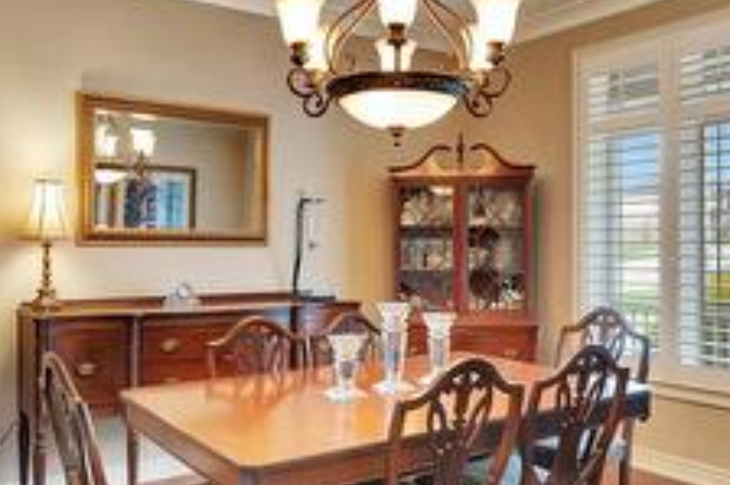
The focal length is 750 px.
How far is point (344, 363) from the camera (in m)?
2.535
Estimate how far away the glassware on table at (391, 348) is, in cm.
272.3
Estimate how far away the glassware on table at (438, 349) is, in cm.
288.1
